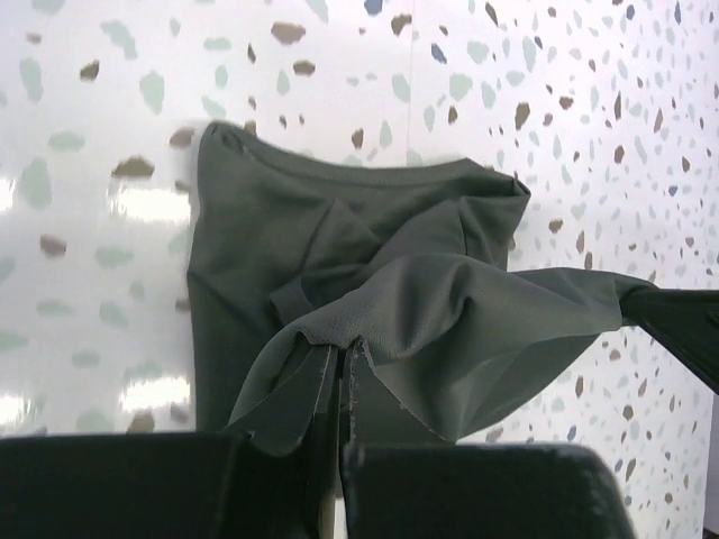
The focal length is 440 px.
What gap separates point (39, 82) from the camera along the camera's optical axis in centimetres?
19.6

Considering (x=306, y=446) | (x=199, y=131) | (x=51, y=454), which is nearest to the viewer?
(x=51, y=454)

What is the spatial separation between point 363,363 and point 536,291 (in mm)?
107

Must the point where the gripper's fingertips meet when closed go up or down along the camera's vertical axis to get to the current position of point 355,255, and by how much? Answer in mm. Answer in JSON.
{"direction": "up", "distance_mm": 35}

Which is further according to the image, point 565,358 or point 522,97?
point 522,97

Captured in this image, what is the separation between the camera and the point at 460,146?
32.1cm

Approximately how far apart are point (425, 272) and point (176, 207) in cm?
14.2

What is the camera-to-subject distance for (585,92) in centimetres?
39.0

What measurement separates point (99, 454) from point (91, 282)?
0.21 m

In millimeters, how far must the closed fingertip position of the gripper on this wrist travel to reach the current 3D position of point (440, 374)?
69

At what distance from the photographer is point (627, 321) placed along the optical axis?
0.23 meters

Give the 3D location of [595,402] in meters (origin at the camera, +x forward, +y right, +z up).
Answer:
(0.433, 0.228, -0.129)

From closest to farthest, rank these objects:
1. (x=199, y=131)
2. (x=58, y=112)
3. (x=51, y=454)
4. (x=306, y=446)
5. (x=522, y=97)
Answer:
(x=51, y=454)
(x=306, y=446)
(x=58, y=112)
(x=199, y=131)
(x=522, y=97)

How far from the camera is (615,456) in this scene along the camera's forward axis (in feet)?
1.50

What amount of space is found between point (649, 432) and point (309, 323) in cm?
51.4

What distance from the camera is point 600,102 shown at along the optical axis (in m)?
0.40

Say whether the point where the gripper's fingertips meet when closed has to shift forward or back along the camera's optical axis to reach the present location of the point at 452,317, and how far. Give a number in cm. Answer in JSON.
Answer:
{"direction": "forward", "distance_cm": 2.4}

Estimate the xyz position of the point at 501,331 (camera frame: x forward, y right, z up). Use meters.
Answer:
(0.186, 0.057, -0.025)

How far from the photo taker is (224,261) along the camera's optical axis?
237 mm

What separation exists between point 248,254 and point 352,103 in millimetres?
115

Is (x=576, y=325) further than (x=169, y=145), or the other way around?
(x=169, y=145)

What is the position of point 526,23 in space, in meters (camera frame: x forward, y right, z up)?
(0.345, 0.127, 0.200)

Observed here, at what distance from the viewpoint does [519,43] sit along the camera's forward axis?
344mm

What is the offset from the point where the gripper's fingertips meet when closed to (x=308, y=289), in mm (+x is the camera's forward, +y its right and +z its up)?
(104, -25, 15)

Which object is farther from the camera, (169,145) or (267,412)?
(169,145)

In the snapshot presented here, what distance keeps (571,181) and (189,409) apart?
0.35 m

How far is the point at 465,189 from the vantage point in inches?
12.40
